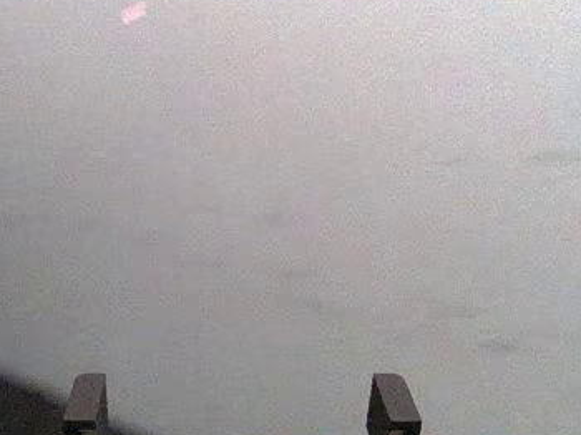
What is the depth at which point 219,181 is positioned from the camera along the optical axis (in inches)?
19.07

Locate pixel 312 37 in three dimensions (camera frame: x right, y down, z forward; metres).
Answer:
(0.014, -0.118, 0.427)

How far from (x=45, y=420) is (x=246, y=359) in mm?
205

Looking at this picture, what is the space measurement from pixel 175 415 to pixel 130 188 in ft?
0.646

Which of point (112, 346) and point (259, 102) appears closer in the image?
point (259, 102)

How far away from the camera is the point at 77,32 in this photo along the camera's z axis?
51.2 centimetres

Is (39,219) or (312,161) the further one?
(39,219)

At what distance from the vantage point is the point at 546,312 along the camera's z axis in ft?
1.322

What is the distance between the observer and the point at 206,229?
1.638ft

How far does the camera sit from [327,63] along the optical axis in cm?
42.8

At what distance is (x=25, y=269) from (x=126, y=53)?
24.2 centimetres

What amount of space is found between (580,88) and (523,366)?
0.545 ft

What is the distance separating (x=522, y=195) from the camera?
394mm

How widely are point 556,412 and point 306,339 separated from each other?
6.42 inches

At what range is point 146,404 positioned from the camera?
22.29 inches

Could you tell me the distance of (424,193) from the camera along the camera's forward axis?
16.52 inches

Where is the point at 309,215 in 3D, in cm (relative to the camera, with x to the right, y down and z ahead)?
(1.2, -0.2, 45.7)

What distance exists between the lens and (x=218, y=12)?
453mm

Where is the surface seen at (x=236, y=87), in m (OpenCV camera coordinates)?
(-0.039, -0.093, 0.460)

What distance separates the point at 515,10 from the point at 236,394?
0.337 m

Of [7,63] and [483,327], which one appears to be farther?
[7,63]
